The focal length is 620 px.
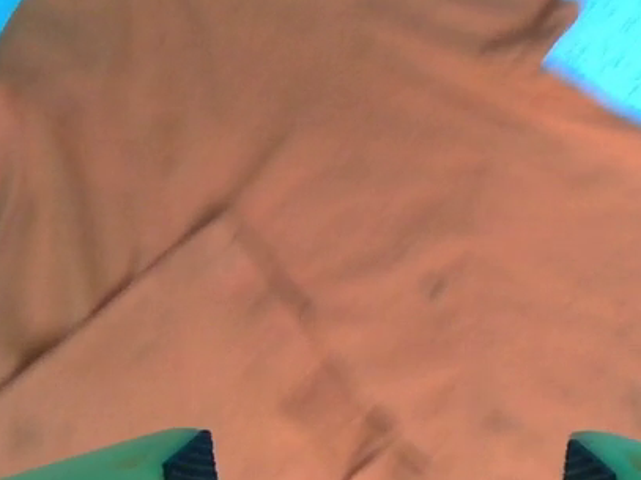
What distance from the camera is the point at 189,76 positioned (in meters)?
0.282

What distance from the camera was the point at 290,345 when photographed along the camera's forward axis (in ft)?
0.932

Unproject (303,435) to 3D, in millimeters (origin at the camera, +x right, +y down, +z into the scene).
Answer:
(-7, 89, 283)

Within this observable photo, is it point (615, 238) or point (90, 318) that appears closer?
point (90, 318)

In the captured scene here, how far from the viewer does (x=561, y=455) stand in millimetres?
316

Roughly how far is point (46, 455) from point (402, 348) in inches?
6.27

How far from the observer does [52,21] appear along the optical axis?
269 mm

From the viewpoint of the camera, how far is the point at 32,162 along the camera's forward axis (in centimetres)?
26.3

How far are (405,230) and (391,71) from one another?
8.1 cm

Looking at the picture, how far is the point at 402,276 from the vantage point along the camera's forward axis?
300 millimetres

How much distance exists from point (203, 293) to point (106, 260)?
0.043 m

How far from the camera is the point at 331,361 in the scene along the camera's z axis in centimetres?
28.8

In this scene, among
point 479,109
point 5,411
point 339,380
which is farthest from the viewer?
point 479,109

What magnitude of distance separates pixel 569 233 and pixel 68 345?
25.4 cm

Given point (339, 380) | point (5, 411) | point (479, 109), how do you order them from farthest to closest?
point (479, 109)
point (339, 380)
point (5, 411)

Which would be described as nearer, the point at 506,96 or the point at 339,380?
the point at 339,380

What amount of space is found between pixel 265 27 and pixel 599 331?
0.780ft

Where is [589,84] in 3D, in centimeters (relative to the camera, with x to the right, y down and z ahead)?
(15.5, -9.0, 33.8)

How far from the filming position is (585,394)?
322 millimetres

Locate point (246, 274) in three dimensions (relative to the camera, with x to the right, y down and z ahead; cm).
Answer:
(-3.3, 1.6, 28.2)

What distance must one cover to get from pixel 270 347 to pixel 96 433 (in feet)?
0.259

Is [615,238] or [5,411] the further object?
[615,238]

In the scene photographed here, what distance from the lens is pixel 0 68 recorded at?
263mm
